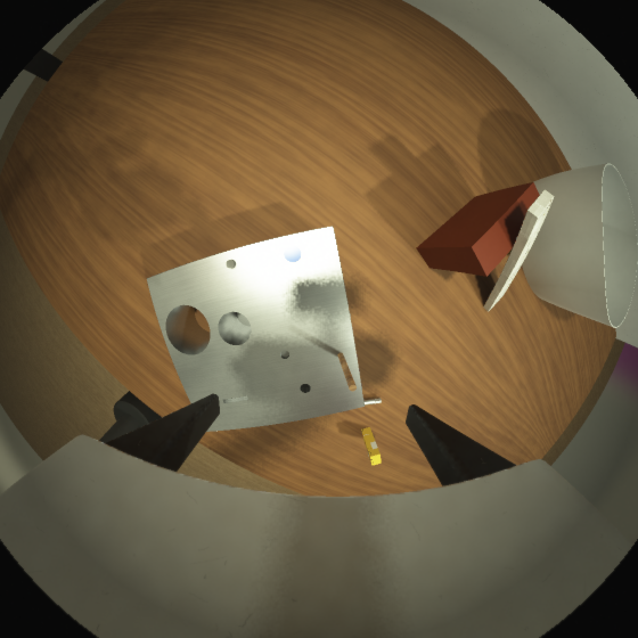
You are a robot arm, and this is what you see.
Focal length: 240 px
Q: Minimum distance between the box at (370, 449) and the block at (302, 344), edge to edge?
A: 10.2 centimetres
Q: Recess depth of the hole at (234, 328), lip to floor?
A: 6.7 centimetres
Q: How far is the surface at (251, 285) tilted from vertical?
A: 90°
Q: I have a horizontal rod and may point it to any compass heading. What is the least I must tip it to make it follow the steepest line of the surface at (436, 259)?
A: 90°
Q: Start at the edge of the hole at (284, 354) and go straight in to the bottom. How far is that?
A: 0.5 centimetres
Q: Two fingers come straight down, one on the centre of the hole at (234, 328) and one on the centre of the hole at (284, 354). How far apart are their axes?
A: 5.5 centimetres
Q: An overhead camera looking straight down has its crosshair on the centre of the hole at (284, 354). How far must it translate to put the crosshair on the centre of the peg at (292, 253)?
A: 9.5 centimetres
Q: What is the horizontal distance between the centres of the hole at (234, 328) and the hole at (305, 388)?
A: 9.3 centimetres
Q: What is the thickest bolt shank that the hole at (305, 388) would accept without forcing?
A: 1.1 centimetres
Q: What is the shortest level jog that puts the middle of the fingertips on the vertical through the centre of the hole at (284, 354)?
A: 2.9 centimetres
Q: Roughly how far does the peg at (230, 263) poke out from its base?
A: 0.6 centimetres
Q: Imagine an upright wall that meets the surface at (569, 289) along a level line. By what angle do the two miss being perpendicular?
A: 88°
